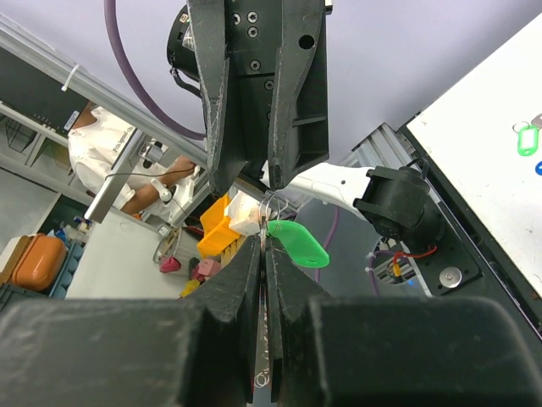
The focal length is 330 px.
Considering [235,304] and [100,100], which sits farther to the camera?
[100,100]

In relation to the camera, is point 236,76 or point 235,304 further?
point 236,76

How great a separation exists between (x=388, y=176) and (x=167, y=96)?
0.433m

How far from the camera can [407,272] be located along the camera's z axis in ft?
1.650

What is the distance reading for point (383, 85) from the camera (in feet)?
2.151

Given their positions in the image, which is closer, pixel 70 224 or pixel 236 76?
pixel 236 76

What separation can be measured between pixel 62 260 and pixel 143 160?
1702 mm

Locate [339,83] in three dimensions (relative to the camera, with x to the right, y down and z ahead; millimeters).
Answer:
(136, -231, 647)

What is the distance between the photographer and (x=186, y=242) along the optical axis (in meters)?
2.653

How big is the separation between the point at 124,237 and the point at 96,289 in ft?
1.668

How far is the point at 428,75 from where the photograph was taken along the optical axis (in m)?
0.648

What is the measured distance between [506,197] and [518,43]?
292 mm

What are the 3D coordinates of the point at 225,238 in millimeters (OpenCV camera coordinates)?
(-125, 104, 960)

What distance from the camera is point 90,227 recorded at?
8.826ft

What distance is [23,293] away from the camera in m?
1.876

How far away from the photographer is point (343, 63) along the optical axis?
0.621m

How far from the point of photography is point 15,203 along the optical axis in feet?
8.527
